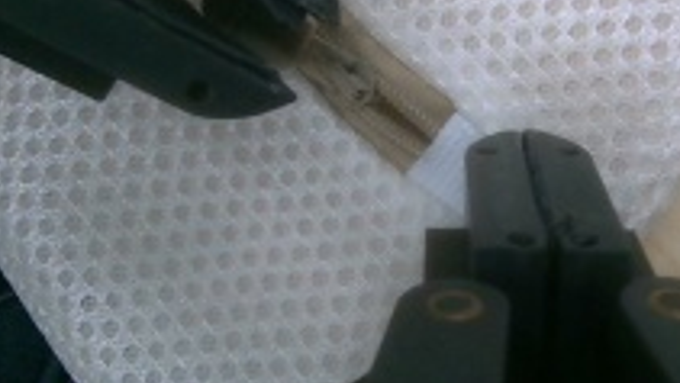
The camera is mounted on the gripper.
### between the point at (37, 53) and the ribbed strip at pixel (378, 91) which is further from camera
the ribbed strip at pixel (378, 91)

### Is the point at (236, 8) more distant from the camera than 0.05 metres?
yes

